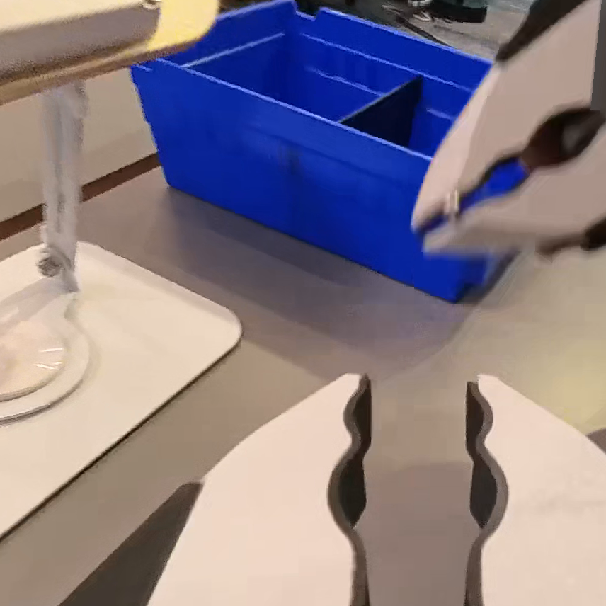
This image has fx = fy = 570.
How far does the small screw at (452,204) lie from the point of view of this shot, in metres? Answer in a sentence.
The depth of the small screw at (452,204) is 0.196 metres.
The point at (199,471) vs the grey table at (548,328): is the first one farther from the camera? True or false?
False.
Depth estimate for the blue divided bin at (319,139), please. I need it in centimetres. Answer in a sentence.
Relative to the camera, the blue divided bin at (319,139) sits at a depth of 40.8 centimetres.
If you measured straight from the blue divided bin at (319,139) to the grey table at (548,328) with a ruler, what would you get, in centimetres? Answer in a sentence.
distance from the blue divided bin at (319,139) to the grey table at (548,328) is roughly 20.4 centimetres
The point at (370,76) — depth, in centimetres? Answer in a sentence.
The camera is separated from the point at (370,76) by 58.8 centimetres.
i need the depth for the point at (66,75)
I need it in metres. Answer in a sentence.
The z-distance from the camera to the point at (66,75) is 0.284 metres.
